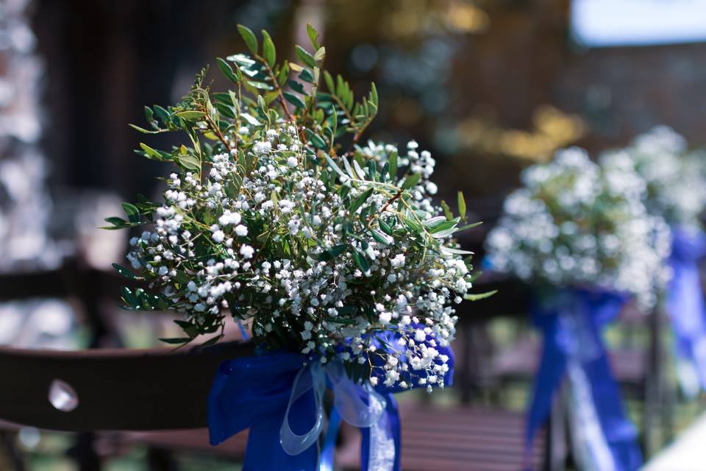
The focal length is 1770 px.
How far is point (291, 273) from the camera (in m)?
1.122
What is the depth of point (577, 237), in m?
1.625
